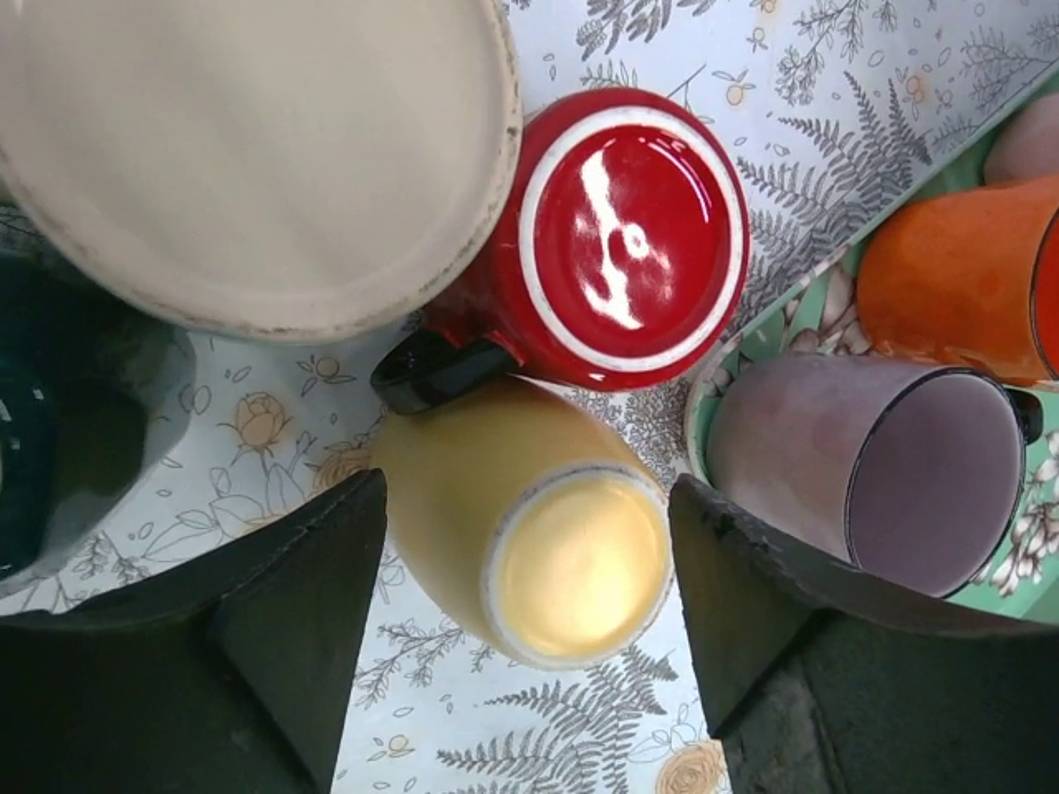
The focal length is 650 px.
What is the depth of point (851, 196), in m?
0.306
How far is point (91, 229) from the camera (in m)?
0.085
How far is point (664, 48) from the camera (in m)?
0.258
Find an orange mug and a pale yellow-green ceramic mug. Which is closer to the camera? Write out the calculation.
Orange mug: pixel (957, 282), depth ≈ 25.9 cm
Pale yellow-green ceramic mug: pixel (531, 528), depth ≈ 15.4 cm
Compare the depths: 15.4 < 25.9
Answer: pale yellow-green ceramic mug
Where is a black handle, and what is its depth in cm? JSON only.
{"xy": [424, 373], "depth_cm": 18.9}
